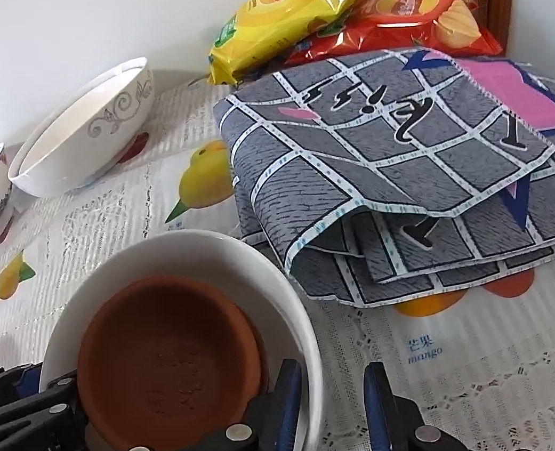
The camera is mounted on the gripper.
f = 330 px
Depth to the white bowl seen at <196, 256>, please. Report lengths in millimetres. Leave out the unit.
131
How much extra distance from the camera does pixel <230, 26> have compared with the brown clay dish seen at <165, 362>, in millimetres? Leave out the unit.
170
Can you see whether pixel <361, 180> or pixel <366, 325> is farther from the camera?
pixel <366, 325>
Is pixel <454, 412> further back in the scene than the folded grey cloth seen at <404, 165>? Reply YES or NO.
NO
